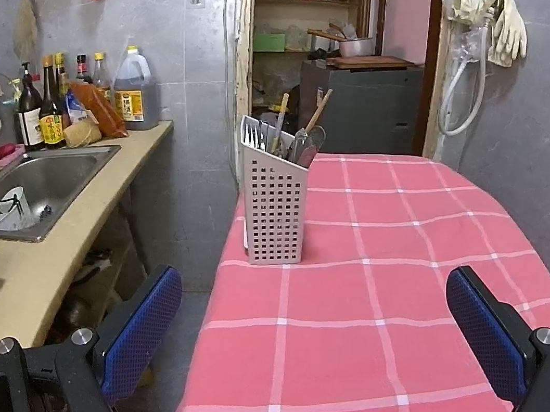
- How far off is the pink checked cloth from whoever took this picture? Report lengths in centimetres.
= 33.3
- Quick one: depth of the white perforated utensil holder? Report lengths in centimetres.
= 37.3
- What gripper opening do I need for the white perforated utensil holder? Report lengths in centimetres.
= 7.4
